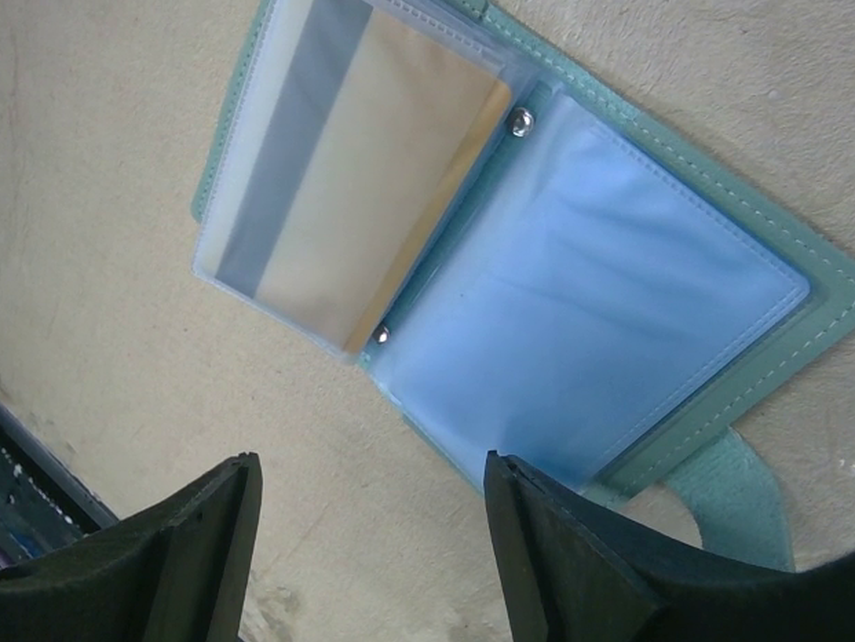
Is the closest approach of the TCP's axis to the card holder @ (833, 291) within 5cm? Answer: no
